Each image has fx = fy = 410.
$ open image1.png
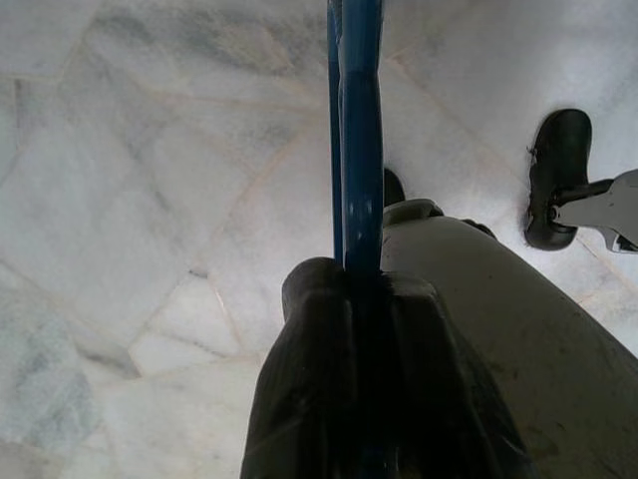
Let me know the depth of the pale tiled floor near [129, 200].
The distance between the camera and the pale tiled floor near [129, 200] comes out to 0.626 meters.
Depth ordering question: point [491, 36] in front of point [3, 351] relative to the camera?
yes
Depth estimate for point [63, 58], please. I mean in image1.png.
The distance from the camera to point [63, 58] is 0.582 meters.
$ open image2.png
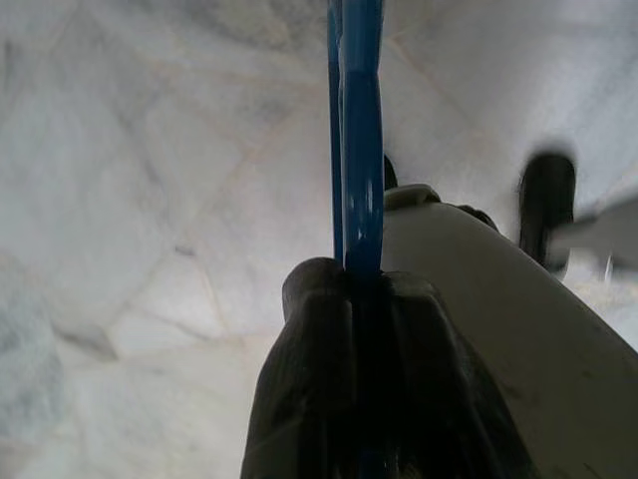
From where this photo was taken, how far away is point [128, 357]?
Point [128, 357] sits 0.715 meters from the camera.
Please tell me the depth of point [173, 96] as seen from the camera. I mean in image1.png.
Relative to the camera, point [173, 96] sits at a depth of 0.576 meters.
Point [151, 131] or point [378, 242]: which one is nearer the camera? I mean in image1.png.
When point [151, 131] and point [378, 242] are compared by distance to the camera, the closer is point [378, 242].
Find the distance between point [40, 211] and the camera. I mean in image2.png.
Looking through the camera, point [40, 211] is about 0.647 meters away.
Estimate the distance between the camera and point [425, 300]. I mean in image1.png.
The camera depth at point [425, 300] is 0.075 meters.
